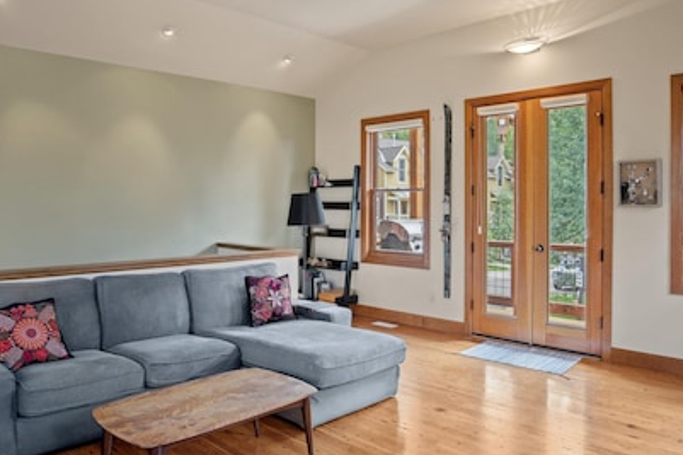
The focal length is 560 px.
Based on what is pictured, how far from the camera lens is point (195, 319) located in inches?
164

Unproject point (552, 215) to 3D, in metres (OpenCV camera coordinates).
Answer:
(1.99, -0.12, 5.41)

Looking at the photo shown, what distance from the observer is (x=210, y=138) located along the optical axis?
6272mm

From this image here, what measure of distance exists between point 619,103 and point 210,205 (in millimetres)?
4231

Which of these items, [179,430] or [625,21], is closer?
[179,430]

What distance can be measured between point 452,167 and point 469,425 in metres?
3.07

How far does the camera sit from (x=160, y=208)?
5858mm

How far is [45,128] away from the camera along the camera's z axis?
16.1 feet

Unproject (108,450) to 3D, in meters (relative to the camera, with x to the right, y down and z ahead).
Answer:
(-1.10, 1.04, 2.60)

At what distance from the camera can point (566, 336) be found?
5.38 metres

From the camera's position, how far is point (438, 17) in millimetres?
5492

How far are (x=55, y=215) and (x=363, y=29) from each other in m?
3.63

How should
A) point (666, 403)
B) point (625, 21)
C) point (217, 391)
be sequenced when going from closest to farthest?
1. point (217, 391)
2. point (666, 403)
3. point (625, 21)

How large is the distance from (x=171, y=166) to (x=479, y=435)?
4.09 meters

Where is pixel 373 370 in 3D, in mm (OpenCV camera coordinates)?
(206, 939, 3759)

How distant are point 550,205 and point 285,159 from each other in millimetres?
3257

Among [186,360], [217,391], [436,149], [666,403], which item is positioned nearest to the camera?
[217,391]

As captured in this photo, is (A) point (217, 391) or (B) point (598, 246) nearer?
(A) point (217, 391)

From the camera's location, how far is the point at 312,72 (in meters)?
6.85

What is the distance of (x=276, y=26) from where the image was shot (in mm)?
5715

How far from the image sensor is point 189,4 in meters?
4.96

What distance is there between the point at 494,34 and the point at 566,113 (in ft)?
3.52

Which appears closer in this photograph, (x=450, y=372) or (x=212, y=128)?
(x=450, y=372)
